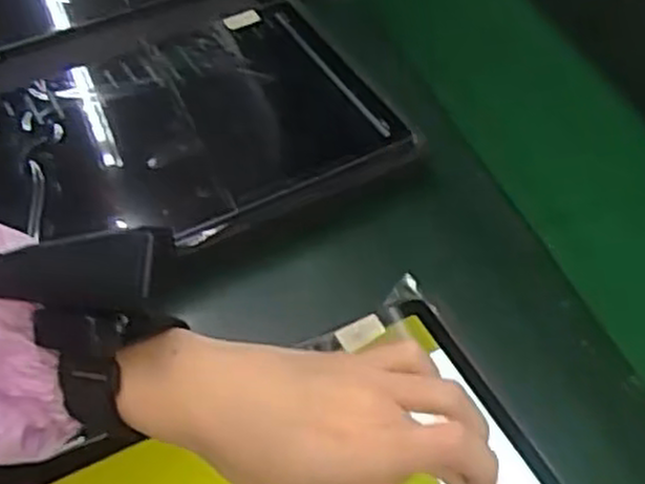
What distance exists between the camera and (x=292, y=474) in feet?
1.033

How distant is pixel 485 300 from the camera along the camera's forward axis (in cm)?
46.5

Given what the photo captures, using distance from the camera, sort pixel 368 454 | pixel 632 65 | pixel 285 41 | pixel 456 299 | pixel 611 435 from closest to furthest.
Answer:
pixel 368 454
pixel 611 435
pixel 456 299
pixel 285 41
pixel 632 65

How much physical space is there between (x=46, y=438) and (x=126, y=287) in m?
0.089

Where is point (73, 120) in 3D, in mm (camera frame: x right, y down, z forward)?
(-158, -77, 525)

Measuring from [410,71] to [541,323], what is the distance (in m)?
0.216

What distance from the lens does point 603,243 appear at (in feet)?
1.651

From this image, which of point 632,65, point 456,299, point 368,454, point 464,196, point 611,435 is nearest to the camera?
point 368,454

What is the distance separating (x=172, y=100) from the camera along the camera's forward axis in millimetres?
547

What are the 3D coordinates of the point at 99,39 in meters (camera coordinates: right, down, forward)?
(-0.155, -0.141, 0.576)

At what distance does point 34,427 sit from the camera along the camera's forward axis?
0.344 metres

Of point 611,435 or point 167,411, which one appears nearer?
point 167,411

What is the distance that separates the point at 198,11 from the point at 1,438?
359mm

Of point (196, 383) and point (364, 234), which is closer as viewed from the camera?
point (196, 383)

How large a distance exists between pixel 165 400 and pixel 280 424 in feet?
0.161

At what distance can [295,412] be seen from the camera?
31.9 cm

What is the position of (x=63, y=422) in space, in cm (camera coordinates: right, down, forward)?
(-11.2, 7.8, 35.2)

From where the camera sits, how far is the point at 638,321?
1.545 ft

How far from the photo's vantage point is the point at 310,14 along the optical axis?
2.002 ft

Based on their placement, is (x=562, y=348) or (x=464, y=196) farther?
(x=464, y=196)

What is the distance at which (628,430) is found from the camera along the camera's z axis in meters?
0.414

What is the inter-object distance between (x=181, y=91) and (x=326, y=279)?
0.534ft

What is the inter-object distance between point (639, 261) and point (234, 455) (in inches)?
11.49
